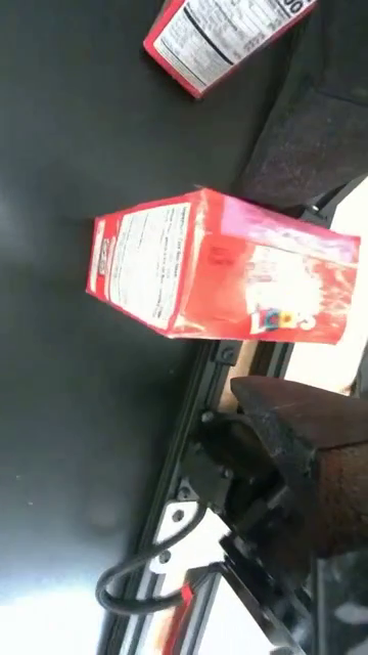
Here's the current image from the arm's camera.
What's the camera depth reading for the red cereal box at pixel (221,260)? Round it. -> It's about 9 cm away.
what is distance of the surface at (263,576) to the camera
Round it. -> Somewhere near 13 cm.
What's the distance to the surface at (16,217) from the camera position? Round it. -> 17 cm, roughly.
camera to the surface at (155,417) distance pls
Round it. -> 22 cm, roughly.
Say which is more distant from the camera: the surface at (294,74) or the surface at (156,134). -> The surface at (156,134), by depth.
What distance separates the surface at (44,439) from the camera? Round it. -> 19 cm, roughly.
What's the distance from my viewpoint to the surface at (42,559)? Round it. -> Its depth is about 20 cm.
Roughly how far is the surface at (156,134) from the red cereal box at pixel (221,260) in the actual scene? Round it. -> ~15 cm
